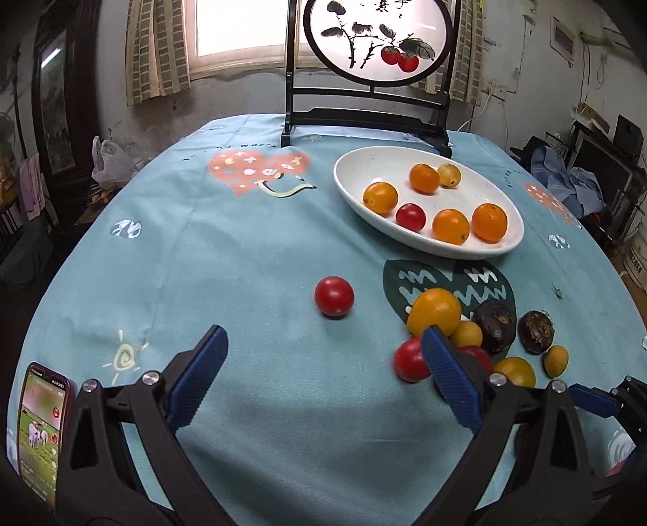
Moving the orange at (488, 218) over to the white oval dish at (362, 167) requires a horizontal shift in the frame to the left.
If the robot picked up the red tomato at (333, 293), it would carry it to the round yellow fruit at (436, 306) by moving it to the right in the frame.
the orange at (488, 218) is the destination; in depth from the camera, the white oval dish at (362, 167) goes closer
